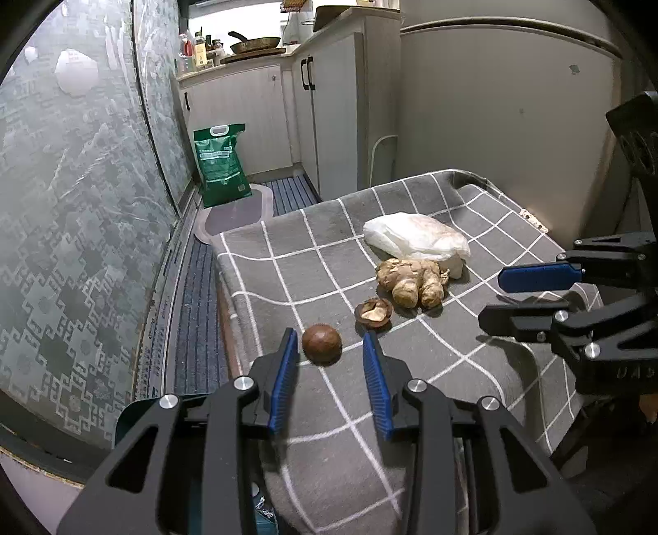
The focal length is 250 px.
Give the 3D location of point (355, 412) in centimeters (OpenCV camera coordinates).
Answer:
(1.2, 6.1, 9.8)

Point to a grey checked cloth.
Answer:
(415, 368)

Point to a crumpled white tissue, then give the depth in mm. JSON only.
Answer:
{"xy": [415, 240], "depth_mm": 162}

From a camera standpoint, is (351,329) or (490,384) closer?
(490,384)

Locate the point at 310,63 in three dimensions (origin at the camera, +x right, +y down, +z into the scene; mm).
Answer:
(-57, -722, 647)

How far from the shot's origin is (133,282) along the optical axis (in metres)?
0.51

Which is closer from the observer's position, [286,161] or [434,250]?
[434,250]

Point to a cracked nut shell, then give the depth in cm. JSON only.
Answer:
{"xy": [373, 311], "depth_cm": 14.0}

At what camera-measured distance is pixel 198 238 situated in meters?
0.99

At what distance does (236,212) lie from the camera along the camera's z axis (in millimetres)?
1143

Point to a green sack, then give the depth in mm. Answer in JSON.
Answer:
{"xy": [220, 164], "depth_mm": 1111}

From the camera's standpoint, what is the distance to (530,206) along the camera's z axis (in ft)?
0.68

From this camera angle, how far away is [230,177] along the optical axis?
1.15 m

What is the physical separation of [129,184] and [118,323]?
394 mm

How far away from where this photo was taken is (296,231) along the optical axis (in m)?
0.19

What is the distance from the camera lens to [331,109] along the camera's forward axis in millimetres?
616

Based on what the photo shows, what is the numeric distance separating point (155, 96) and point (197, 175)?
60.5 centimetres

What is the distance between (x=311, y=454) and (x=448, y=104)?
419mm

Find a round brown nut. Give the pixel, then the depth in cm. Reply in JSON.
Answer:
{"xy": [322, 344], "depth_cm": 12.0}

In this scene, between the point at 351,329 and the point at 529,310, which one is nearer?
the point at 529,310

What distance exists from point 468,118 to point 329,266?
0.947 feet

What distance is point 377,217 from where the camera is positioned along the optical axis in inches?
7.73

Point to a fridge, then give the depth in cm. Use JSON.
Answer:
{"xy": [494, 102], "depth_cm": 19.9}
